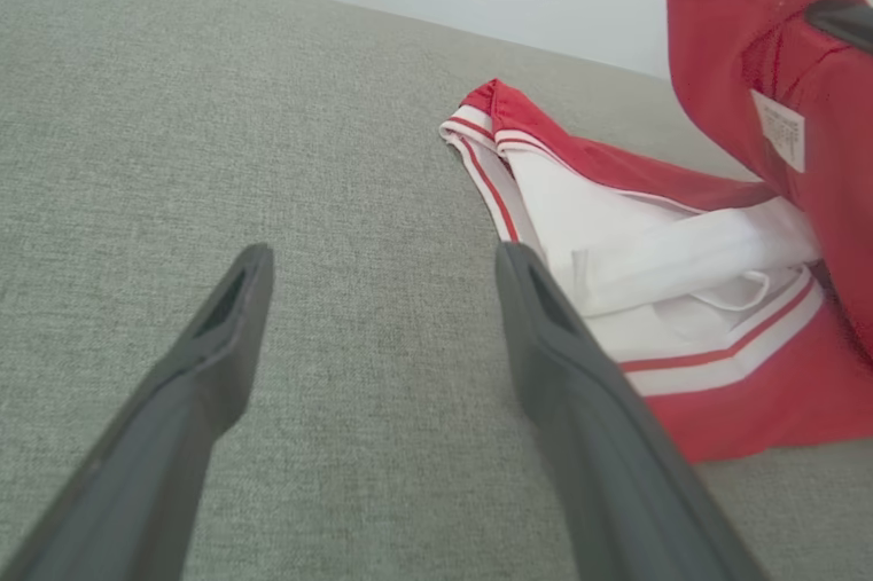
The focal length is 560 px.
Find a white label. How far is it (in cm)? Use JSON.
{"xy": [782, 122], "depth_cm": 21.2}
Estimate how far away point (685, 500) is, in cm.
6.2
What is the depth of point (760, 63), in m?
0.208
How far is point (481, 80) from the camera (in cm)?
36.5
